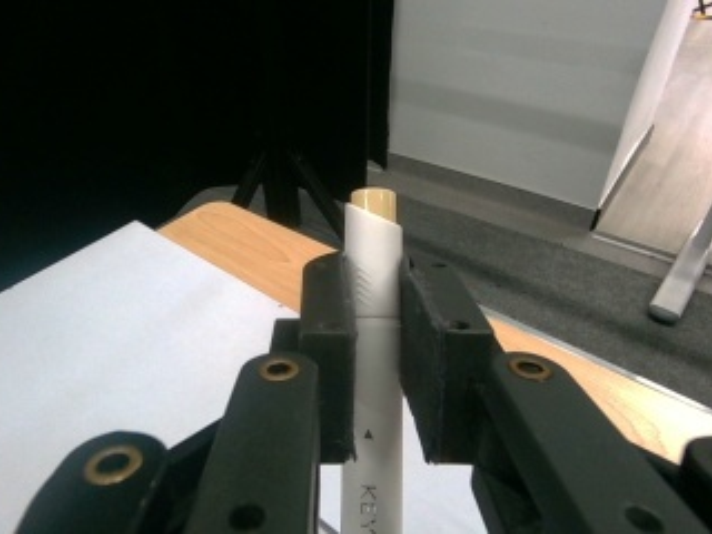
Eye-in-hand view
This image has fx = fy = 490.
1. Of the surface at [466, 488] and the surface at [450, 441], which lies nearer to the camera?
That would be the surface at [450, 441].
2. Could you work out the distance between the white marker at [372, 334] and the surface at [452, 212] (centimeters)?
I get 161.9 cm.
3. Find the distance between the white marker at [372, 334] and the camera. Answer in centimeters.
Approximately 9.6 cm.
4. Quick one: depth of the surface at [452, 212] (centimeters)?
167.0 cm from the camera.
5. Can you tell how far the surface at [568, 159] is from the camera (centimeters)?
Depth: 150.6 cm.
6. Find the distance between the surface at [572, 123] and the camera. Answer in centimeters.
I'd say 144.7 cm.
7. Kindly provide the distance between the surface at [568, 159] and the surface at [466, 488]. Answer in centimeters.
~144.8 cm
8. The surface at [572, 123] and the surface at [481, 452]: distance (centimeters)?
It's about 156.8 cm.
